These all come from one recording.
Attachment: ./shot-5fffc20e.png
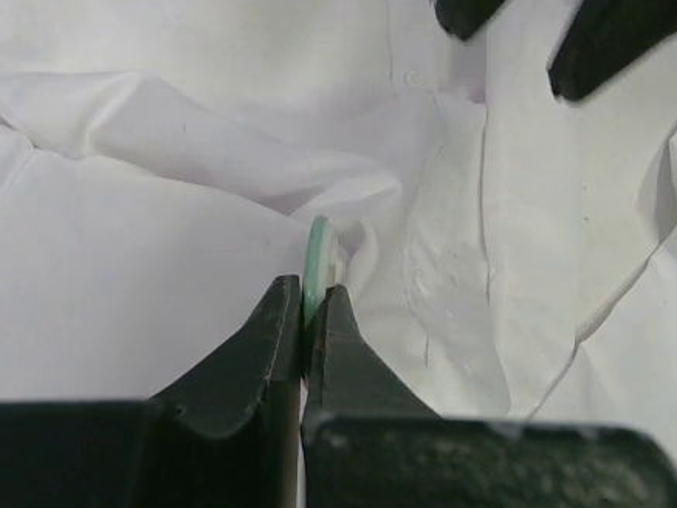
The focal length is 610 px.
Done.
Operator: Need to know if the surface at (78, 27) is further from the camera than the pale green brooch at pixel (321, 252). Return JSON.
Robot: {"result": true}
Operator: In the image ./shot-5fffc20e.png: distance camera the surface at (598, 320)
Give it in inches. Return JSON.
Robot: {"result_in": 14.0}
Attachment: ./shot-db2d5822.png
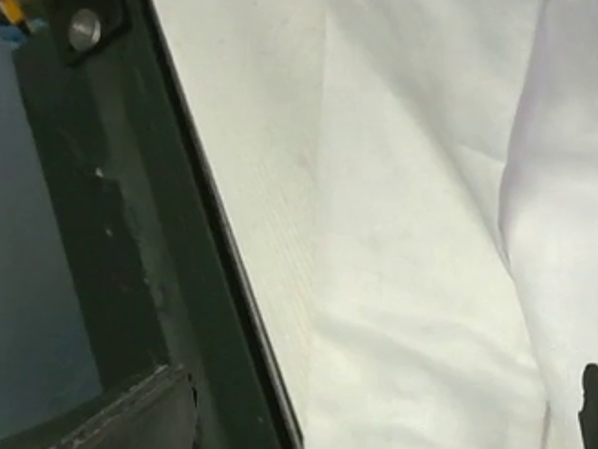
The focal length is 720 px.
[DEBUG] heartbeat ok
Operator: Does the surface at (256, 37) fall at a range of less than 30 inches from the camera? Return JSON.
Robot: {"result": true}
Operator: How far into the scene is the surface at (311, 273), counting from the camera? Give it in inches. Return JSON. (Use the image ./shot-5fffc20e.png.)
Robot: {"result_in": 5.4}
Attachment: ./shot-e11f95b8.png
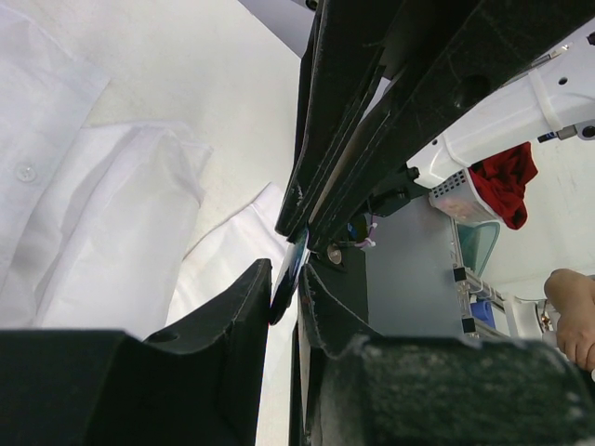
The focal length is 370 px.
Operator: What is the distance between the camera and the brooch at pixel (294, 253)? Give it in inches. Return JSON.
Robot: {"result_in": 5.3}
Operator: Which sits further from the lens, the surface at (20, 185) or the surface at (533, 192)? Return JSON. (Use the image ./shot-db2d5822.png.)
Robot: {"result": "surface at (20, 185)"}
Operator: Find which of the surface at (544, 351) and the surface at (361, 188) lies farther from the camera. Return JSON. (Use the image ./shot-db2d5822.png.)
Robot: {"result": "surface at (361, 188)"}
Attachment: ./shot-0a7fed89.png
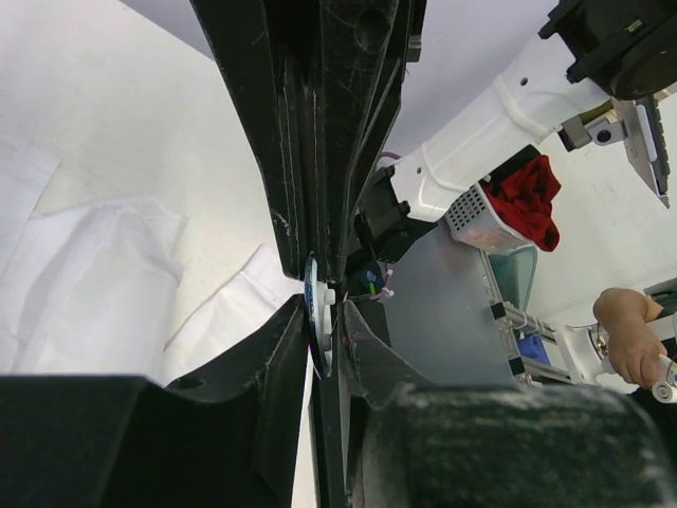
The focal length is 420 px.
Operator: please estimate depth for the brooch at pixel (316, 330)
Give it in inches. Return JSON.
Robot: {"result_in": 5.3}
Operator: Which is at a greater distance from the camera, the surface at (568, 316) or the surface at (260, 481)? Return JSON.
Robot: {"result": "surface at (568, 316)"}
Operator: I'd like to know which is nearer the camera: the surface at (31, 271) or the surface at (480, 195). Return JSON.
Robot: {"result": "surface at (31, 271)"}
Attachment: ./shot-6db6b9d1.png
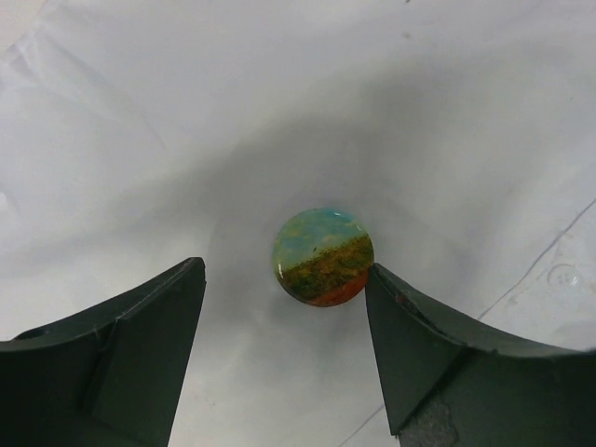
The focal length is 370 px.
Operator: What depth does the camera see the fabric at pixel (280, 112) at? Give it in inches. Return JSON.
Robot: {"result_in": 5.6}
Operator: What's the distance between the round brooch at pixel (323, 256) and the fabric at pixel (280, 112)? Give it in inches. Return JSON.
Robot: {"result_in": 2.3}
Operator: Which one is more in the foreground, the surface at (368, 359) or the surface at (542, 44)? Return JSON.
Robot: {"result": "surface at (542, 44)"}
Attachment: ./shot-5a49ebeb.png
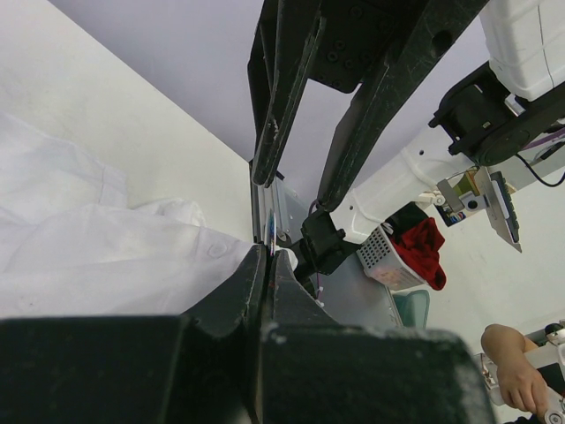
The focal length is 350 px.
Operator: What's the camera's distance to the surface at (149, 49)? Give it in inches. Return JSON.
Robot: {"result_in": 24.1}
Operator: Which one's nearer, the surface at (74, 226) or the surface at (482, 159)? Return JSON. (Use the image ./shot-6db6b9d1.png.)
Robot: {"result": "surface at (482, 159)"}
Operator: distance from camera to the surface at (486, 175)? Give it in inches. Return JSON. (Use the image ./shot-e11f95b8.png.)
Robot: {"result_in": 33.4}
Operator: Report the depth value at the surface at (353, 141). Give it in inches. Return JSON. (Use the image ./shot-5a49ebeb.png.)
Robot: {"result_in": 5.8}
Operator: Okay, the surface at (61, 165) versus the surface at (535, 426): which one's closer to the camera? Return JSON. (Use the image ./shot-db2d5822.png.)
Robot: {"result": "surface at (535, 426)"}
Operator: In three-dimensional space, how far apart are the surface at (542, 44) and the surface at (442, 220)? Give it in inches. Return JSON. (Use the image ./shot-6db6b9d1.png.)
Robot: {"result_in": 2.7}
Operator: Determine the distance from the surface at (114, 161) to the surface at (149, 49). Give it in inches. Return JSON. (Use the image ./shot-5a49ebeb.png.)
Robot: {"result_in": 11.7}
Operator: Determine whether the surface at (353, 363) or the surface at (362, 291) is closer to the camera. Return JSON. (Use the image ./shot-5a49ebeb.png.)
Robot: {"result": "surface at (353, 363)"}
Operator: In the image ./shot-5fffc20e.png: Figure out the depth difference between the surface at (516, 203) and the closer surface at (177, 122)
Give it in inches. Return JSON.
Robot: {"result_in": 2.2}
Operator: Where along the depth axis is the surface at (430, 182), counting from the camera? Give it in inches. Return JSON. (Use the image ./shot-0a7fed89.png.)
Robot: {"result_in": 16.2}
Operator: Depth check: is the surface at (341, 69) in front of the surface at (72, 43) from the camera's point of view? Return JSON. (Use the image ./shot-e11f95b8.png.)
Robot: {"result": true}
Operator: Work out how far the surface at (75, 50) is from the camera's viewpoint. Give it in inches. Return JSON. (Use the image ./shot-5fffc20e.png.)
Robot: {"result_in": 11.2}
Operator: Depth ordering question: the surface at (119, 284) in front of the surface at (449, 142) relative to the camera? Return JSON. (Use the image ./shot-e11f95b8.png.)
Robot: {"result": true}
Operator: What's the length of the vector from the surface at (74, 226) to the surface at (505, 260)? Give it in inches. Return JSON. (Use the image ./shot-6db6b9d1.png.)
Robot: {"result_in": 7.2}
